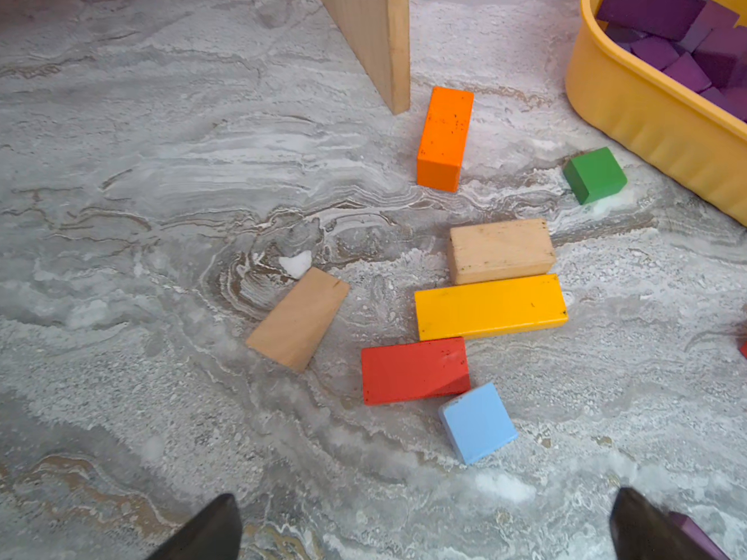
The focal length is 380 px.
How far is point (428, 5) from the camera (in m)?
0.330
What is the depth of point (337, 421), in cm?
21.9
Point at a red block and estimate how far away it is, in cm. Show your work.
Location: (413, 370)
Opposite edges: (363, 377), (467, 365)
Size in the image = sqrt((467 - 363)^2 + (377 - 365)^2) = 105 px
True size ≈ 5.9 cm
Depth = focal length * true size / size in the image = 380 * 5.9 / 105 = 21.4 cm
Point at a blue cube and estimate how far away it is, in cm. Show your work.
Location: (477, 422)
Opposite edges: (450, 438), (506, 410)
Size in the image = sqrt((506 - 450)^2 + (438 - 410)^2) = 63 px
True size ≈ 3.1 cm
Depth = focal length * true size / size in the image = 380 * 3.1 / 63 = 18.7 cm
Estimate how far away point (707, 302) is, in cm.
24.8
